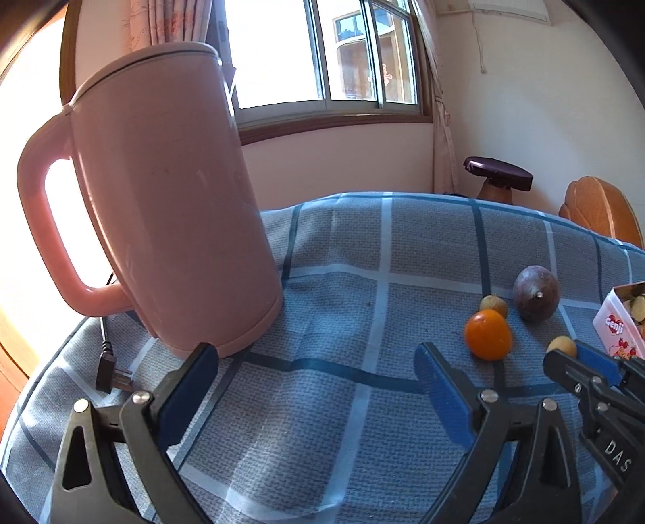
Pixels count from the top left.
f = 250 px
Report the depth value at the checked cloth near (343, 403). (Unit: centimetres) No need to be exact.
Approx. 14 centimetres.
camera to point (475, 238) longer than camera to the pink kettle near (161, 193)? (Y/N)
Y.
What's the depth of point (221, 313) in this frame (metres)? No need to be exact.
Approx. 0.17 metres.
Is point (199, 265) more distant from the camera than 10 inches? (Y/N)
N.
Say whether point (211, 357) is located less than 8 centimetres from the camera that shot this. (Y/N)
N.
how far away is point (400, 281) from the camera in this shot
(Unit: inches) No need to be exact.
Approx. 9 inches.
